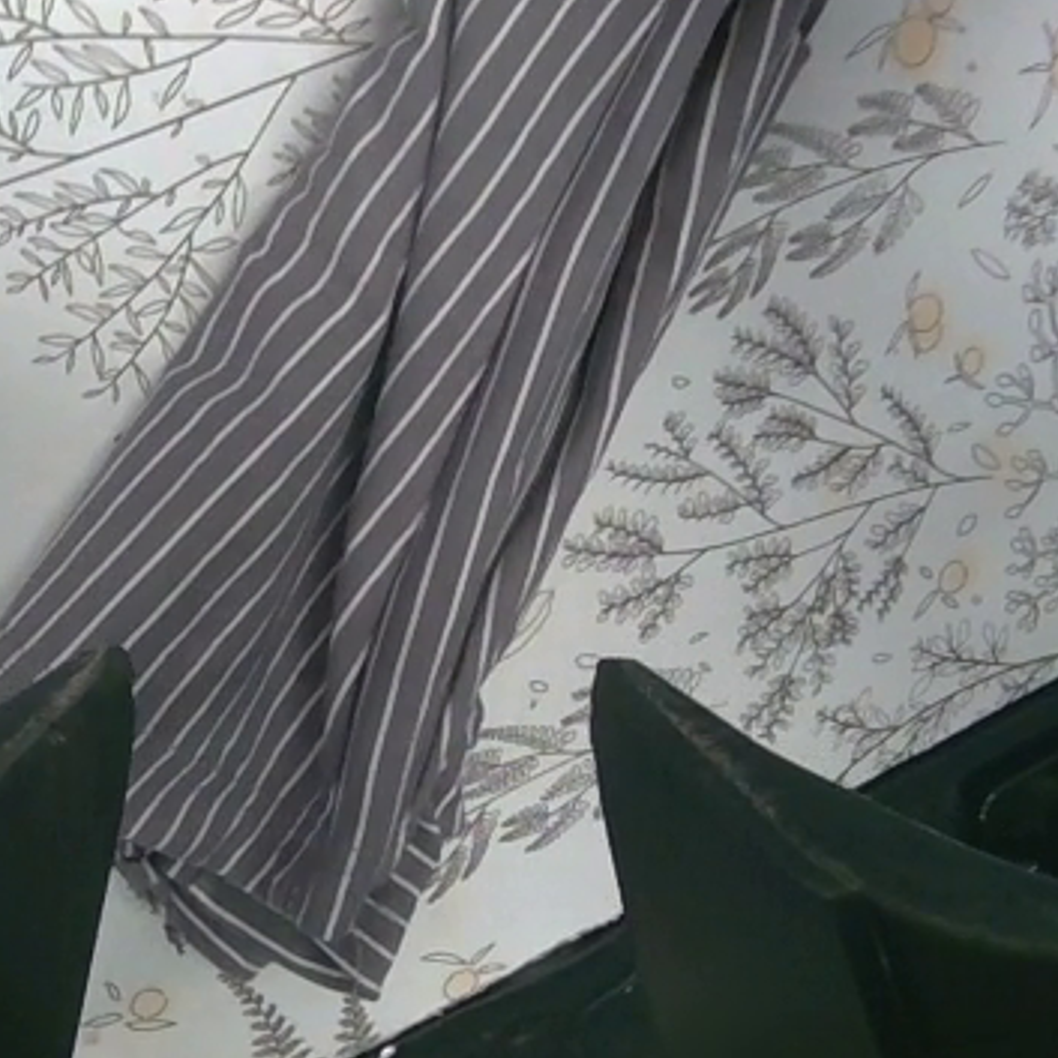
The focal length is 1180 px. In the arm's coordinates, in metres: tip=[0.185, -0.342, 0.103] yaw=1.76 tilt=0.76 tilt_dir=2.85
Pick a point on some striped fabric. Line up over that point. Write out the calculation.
Striped fabric: pixel (316, 537)
Going straight down, the gripper lands at: (218, 574)
Gap right in the picture ≈ 0.018 m
Gap up in the picture ≈ 0.005 m
Picture right, in the arm's axes = (cos(yaw), sin(yaw)) = (cos(1.76), sin(1.76)) = (-0.188, 0.982)
Picture up, in the arm's axes = (-sin(yaw), cos(yaw)) = (-0.982, -0.188)
Move = gap right · picture right + gap up · picture up = 0.018 · (-0.188, 0.982) + 0.005 · (-0.982, -0.188) = (-0.008, 0.017) m
Goal = tip + move = (0.185, -0.342) + (-0.008, 0.017) = (0.177, -0.325) m
Length of the move = √((-0.008)² + 0.017²) = 0.019 m
Lined up to begin with (within 0.02 m)? 0.019 < 0.02, so yes
